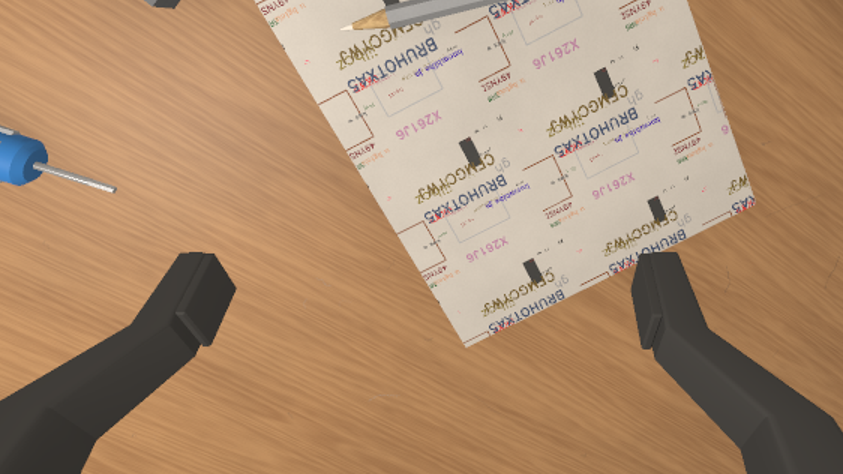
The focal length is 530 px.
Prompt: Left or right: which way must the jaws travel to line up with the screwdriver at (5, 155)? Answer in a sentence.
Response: Relative to the end effector, the screwdriver at (5, 155) falls on the left.

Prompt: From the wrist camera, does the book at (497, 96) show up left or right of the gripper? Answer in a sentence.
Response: To bring the tool in line with the book at (497, 96), nudge it right.

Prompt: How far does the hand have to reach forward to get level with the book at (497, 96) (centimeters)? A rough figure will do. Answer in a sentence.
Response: The book at (497, 96) lies ahead of the gripper tips, along the gripper axis, by 11 centimeters.

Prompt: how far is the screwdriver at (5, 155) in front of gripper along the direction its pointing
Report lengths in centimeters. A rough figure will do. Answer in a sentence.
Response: The along-axis distance from the fingertips to the screwdriver at (5, 155) works out to 8 centimeters.

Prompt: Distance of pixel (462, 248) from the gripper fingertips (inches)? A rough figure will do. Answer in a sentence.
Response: The separation between the fingertips and pixel (462, 248) measures 4 inches.

